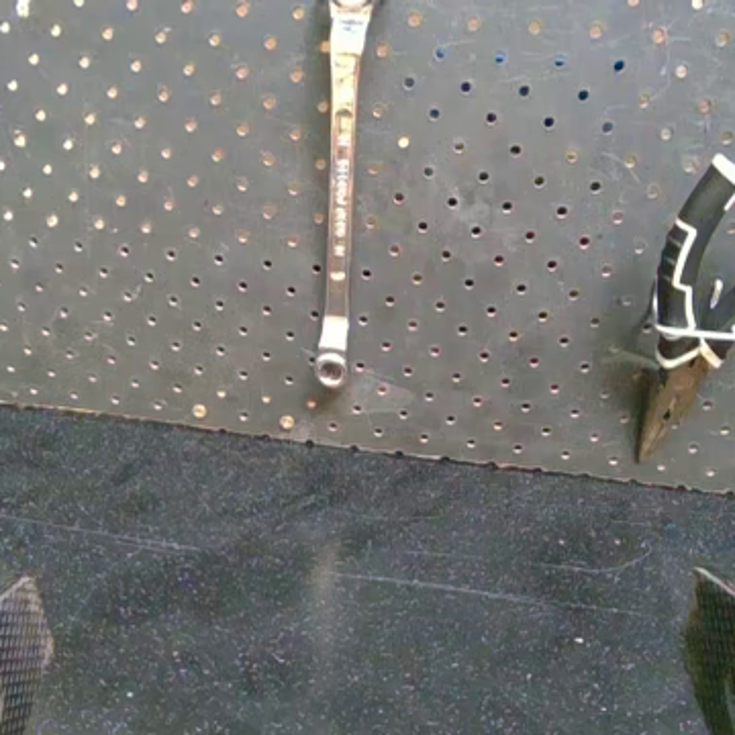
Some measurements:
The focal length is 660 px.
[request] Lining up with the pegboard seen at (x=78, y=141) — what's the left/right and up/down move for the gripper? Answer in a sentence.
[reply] For the TCP to aim directly at the pegboard, the required in-plane correction is 0.154 m left and 0.028 m up.
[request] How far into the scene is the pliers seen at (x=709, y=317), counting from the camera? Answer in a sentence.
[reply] The pliers seen at (x=709, y=317) lie at roughly 0.296 m from the camera.
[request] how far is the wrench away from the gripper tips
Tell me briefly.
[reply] Distance from the fingertips to the wrench: 0.250 m.
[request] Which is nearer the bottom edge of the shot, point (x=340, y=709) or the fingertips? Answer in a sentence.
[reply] Point (x=340, y=709) is nearer the bottom of the shot than the fingertips.
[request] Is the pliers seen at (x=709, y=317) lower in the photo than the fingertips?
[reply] No.
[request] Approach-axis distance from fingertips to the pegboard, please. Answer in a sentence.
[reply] Along the gripper's pointing direction, the pegboard lies ahead of the fingertips by 0.269 m.
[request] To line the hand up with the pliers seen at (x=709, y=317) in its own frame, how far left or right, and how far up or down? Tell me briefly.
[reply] The gripper should go 0.149 m right and 0.037 m down.
